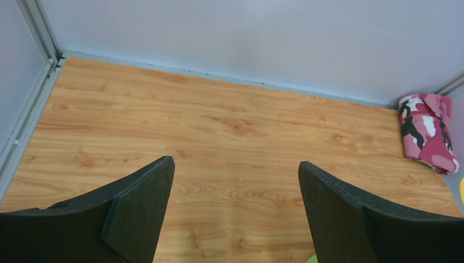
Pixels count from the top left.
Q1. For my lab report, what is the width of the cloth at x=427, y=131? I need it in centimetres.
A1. 16.2 centimetres.

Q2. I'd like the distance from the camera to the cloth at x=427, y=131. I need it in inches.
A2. 29.2 inches.

